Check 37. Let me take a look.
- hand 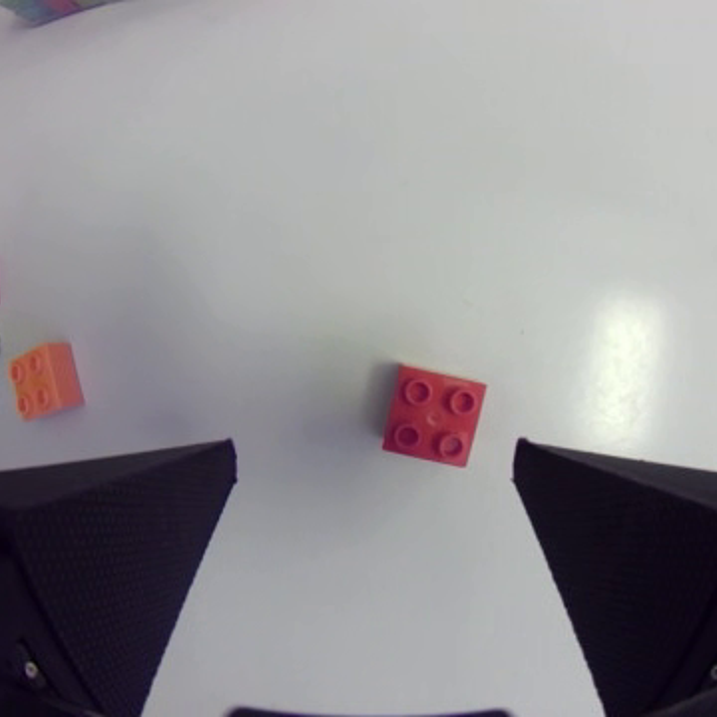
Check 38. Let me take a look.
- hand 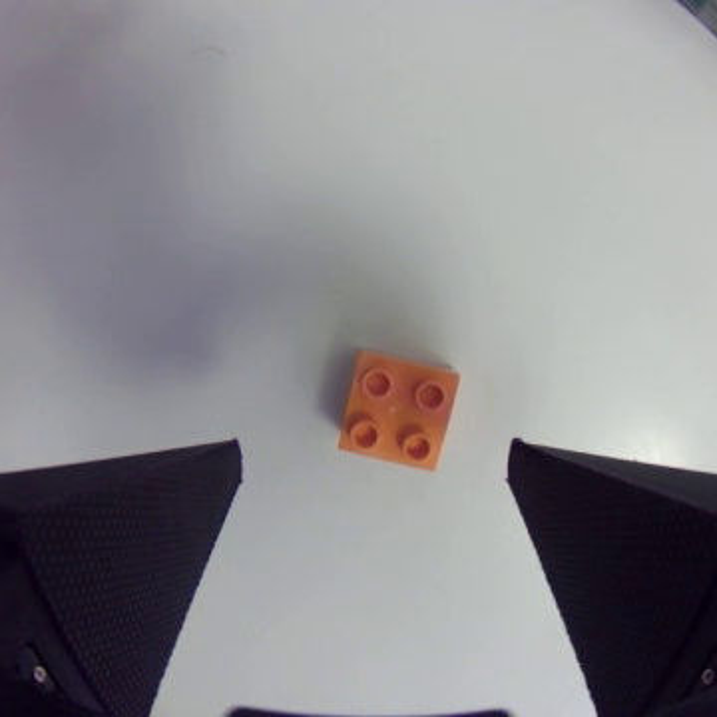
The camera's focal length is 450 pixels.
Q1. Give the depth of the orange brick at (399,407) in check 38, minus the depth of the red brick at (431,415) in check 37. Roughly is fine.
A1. -2 cm.

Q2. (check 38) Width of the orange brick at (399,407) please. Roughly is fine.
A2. 3 cm.

